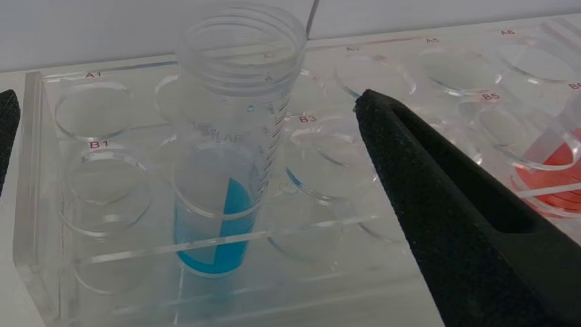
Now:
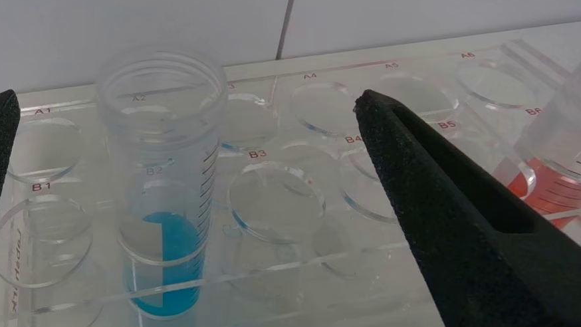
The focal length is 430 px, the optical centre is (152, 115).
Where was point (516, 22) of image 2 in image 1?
[560, 0]
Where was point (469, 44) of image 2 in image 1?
[509, 21]
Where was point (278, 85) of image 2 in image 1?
[318, 56]
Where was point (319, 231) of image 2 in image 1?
[362, 197]
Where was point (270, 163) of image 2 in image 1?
[313, 130]
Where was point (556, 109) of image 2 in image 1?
out of view
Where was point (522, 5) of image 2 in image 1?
out of view
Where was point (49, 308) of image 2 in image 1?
[101, 261]
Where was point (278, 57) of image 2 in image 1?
[317, 29]
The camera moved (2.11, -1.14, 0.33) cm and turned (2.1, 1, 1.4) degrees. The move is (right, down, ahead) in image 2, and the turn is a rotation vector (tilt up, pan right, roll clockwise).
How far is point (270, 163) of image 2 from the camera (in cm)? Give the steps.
Same point in image 1: (313, 130)
Lens distortion: small
Without the rotation = (313, 130) rotated by (-2.1, -1, -1.4) degrees = (305, 142)
Parallax in x = 305 - 270 = 35 px
Pixels from centre = 305 - 152 = 153 px
Depth = (focal length * move right - pixels from centre * move ahead) / parallax = (430 * 2.11 - 153 * 0.33) / 35 = (907.3 - 50.49) / 35 = 856.81 / 35 = 24.5 cm
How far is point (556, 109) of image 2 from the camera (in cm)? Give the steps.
Same point in image 1: out of view, so can't triangulate
Depth by eye: about 14.1 cm
